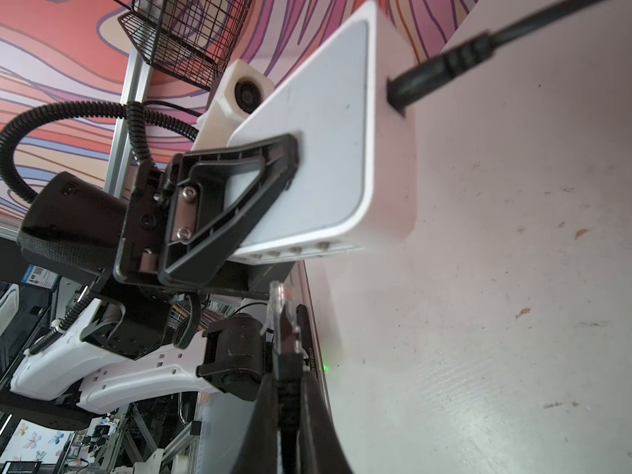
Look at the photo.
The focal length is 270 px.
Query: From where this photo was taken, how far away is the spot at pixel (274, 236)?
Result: 0.10 meters.
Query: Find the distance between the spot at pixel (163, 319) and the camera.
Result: 0.22 meters.
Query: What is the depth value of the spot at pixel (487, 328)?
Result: 0.23 meters.
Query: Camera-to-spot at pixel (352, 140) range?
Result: 0.08 meters.
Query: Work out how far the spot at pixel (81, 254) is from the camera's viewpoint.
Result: 0.16 meters.
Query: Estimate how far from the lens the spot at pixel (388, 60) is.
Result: 0.08 meters.
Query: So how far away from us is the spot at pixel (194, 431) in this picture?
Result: 0.65 meters.
